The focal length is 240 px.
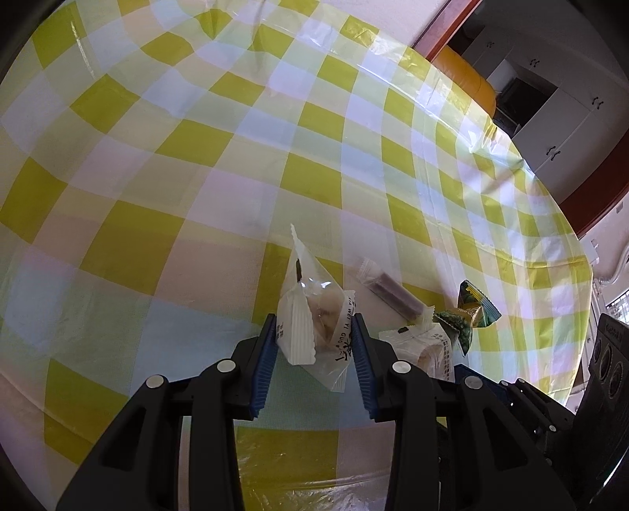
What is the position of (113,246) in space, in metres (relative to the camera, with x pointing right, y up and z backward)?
(-0.122, 0.009, -0.108)

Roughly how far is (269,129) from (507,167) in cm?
50.0

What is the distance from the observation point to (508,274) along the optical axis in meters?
0.304

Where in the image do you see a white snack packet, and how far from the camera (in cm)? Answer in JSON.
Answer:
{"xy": [305, 315], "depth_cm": 10.1}

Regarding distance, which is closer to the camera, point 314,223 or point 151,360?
point 151,360

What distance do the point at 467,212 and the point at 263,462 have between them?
39.8 cm

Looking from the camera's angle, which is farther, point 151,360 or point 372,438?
point 372,438

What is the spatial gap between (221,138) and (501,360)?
0.383 meters

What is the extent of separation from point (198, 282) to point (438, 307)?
0.639 ft

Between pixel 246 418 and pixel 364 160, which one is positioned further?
pixel 364 160

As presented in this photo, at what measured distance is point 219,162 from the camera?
0.571ft

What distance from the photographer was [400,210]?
0.248 meters

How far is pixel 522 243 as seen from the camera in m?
0.341

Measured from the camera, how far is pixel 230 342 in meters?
0.116

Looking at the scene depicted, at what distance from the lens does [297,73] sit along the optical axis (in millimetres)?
255

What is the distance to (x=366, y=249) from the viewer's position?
19.4 cm

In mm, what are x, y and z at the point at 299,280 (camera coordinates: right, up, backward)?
(-7, -9, -109)

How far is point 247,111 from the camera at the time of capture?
216 mm
